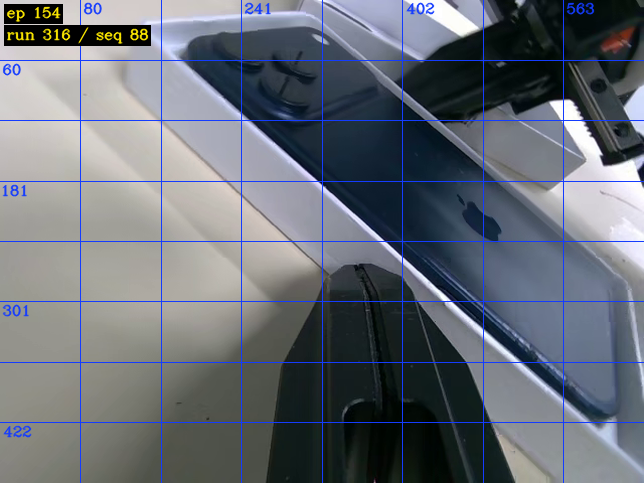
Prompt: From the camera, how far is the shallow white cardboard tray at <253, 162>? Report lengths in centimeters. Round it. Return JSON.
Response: {"result_cm": 10}

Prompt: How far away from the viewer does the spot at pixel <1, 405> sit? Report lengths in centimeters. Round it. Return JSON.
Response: {"result_cm": 6}

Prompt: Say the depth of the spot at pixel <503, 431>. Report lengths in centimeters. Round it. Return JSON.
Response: {"result_cm": 10}

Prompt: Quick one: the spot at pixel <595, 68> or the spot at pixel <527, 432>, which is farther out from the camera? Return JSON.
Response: {"result": "spot at pixel <595, 68>"}

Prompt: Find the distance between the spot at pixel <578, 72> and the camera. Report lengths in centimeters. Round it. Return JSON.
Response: {"result_cm": 15}

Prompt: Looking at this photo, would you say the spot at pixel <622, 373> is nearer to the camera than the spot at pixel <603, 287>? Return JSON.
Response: {"result": true}

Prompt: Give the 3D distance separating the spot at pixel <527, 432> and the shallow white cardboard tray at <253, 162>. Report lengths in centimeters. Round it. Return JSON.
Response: {"result_cm": 10}

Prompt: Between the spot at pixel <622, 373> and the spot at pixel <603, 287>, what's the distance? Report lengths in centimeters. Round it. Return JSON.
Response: {"result_cm": 5}

